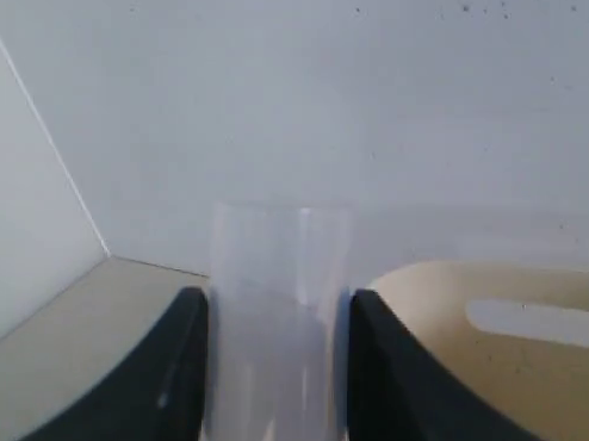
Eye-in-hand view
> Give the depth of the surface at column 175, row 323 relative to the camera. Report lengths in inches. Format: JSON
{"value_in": 4.0}
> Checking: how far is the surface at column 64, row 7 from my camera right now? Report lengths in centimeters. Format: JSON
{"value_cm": 52.6}
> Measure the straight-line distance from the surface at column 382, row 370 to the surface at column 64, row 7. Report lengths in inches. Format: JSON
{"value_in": 21.2}
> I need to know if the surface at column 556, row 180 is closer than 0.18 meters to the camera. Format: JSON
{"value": false}
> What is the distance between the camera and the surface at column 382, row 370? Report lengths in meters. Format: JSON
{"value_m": 0.089}
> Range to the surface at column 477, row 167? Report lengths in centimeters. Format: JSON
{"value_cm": 39.3}
